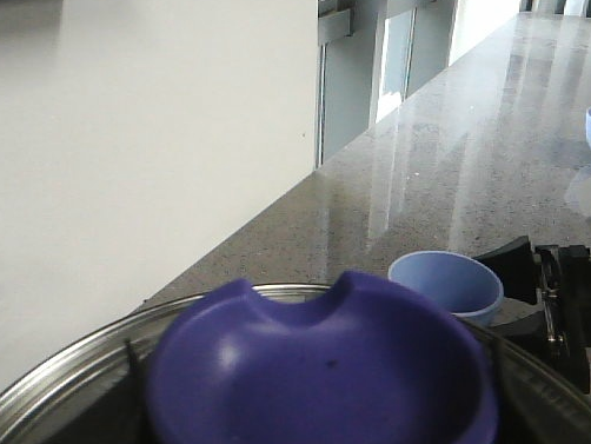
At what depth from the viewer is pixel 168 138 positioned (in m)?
0.54

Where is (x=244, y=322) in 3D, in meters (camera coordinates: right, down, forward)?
(-0.009, 0.018, 0.105)

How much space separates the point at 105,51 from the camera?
1.468ft

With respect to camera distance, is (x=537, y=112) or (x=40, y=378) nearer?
(x=40, y=378)

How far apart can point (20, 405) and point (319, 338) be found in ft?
0.34

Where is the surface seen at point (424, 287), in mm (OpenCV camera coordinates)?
(103, 53, 458)

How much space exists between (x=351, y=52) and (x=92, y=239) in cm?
134.5

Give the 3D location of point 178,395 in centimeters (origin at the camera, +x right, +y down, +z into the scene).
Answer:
(-1.8, 2.6, 9.0)

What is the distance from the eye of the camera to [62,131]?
16.90 inches

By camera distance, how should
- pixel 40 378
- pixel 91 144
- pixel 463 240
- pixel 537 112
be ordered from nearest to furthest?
pixel 40 378 → pixel 91 144 → pixel 463 240 → pixel 537 112

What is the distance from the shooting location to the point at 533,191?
31.22 inches

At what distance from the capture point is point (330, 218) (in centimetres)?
71.4

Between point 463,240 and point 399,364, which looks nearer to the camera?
point 399,364

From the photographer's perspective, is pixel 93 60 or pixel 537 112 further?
pixel 537 112

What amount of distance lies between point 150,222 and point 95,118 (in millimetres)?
118

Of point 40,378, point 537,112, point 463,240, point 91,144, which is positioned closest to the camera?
point 40,378

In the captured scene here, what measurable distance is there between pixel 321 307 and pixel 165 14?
1.453ft

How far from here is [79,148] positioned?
44.6 cm

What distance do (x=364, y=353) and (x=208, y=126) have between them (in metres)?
0.51

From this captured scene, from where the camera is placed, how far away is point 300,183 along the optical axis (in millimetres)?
799

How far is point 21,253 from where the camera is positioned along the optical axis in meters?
0.42

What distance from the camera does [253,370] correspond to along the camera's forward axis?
0.326 feet

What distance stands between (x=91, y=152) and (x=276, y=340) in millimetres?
393
